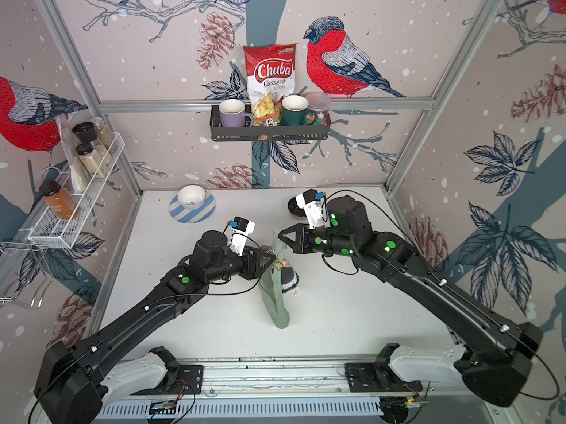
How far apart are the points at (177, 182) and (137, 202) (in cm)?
21.8
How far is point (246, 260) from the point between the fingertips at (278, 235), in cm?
10.9
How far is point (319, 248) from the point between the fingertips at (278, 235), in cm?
12.8
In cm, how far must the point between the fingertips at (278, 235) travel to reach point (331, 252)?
15.4
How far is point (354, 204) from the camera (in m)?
0.504
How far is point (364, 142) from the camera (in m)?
1.133
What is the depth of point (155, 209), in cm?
116.8
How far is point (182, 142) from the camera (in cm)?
109.7
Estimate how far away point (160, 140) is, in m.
1.090
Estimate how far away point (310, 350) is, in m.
0.802
